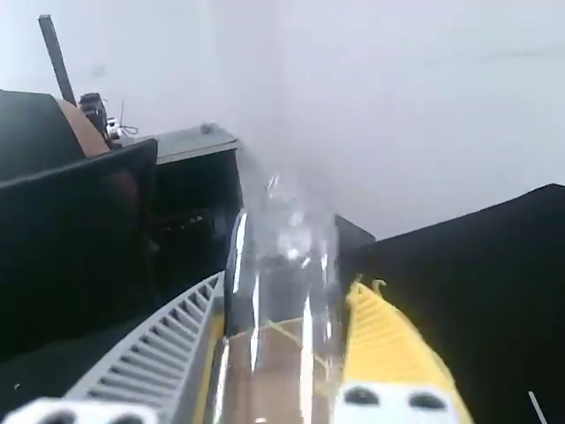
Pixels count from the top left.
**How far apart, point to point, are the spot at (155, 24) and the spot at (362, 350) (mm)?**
roughly 1758 mm

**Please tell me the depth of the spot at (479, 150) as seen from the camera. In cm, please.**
roughly 77 cm

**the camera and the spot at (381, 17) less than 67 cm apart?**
no

